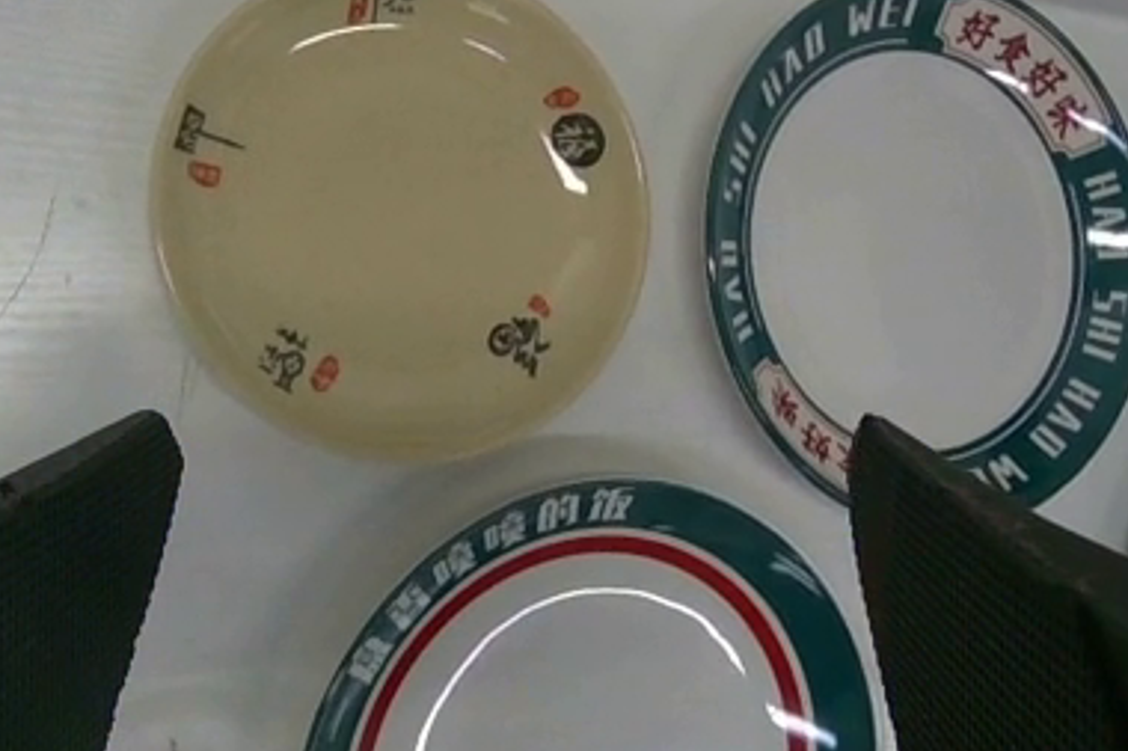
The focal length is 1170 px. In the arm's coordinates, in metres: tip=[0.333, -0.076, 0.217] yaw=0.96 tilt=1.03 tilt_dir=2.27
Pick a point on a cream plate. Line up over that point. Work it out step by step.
Cream plate: pixel (405, 221)
Going straight down, the gripper lands at: (253, 424)
Error right in the image ≈ 0.043 m
Error up in the image ≈ 0.063 m
Image right, in the arm's axes = (cos(yaw), sin(yaw)) = (cos(0.96), sin(0.96)) = (0.574, 0.819)
Image up, in the arm's axes = (-sin(yaw), cos(yaw)) = (-0.819, 0.574)
Move = error right × image right + error up × image up = 0.043 × (0.574, 0.819) + 0.063 × (-0.819, 0.574) = (-0.027, 0.071) m
Target = tip + move = (0.333, -0.076) + (-0.027, 0.071) = (0.306, -0.005) m
Length of the move = √((-0.027)² + 0.071²) = 0.076 m
Lined up before moving (within 0.02 m)? 0.076 ≥ 0.02, so no
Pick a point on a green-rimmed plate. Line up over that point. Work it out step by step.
Green-rimmed plate: pixel (924, 233)
Going straight down, the gripper lands at: (253, 424)
Error right in the image ≈ 0.242 m
Error up in the image ≈ 0.073 m
Image right, in the arm's axes = (cos(yaw), sin(yaw)) = (cos(0.96), sin(0.96)) = (0.574, 0.819)
Image up, in the arm's axes = (-sin(yaw), cos(yaw)) = (-0.819, 0.574)
Move = error right × image right + error up × image up = 0.242 × (0.574, 0.819) + 0.073 × (-0.819, 0.574) = (0.079, 0.240) m
Target = tip + move = (0.333, -0.076) + (0.079, 0.240) = (0.412, 0.164) m
Length of the move = √(0.079² + 0.240²) = 0.253 m
Lined up before moving (within 0.02 m)? 0.253 ≥ 0.02, so no
